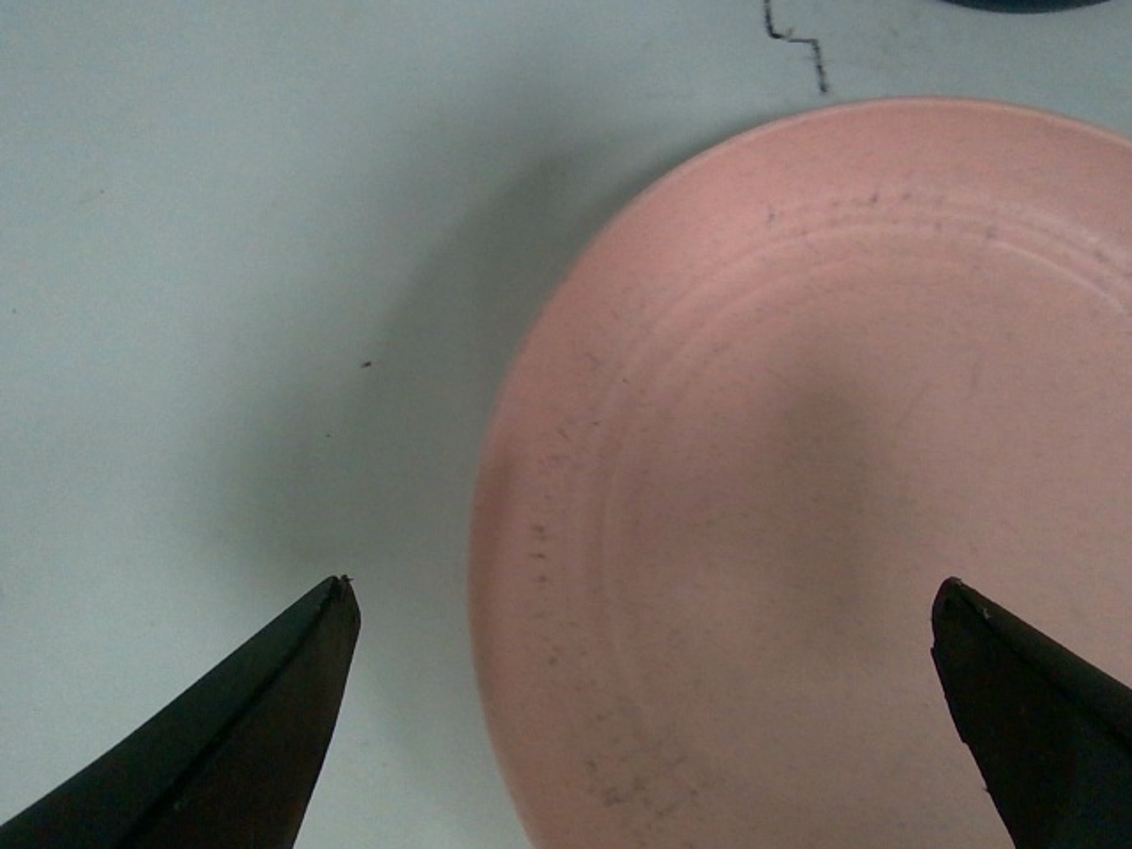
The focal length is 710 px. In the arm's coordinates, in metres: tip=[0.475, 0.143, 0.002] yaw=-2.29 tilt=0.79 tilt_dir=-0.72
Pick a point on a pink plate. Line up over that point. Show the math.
Pink plate: pixel (823, 384)
Where the gripper would land: (596, 601)
Gap right in the picture ~ 0.060 m
Gap up in the picture ~ 0.058 m
Picture right, in the arm's axes = (cos(yaw), sin(yaw)) = (cos(-2.29), sin(-2.29)) = (-0.659, -0.752)
Picture up, in the arm's axes = (-sin(yaw), cos(yaw)) = (0.752, -0.659)
Move = gap right * picture right + gap up * picture up = 0.060 * (-0.659, -0.752) + 0.058 * (0.752, -0.659) = (0.004, -0.083) m
Target = tip + move = (0.475, 0.143) + (0.004, -0.083) = (0.479, 0.060) m
Distance to move = sqrt(0.004**2 + (-0.083)**2) = 0.083 m
Lined up before moving (within 0.02 m)? 0.083 >= 0.02, so no
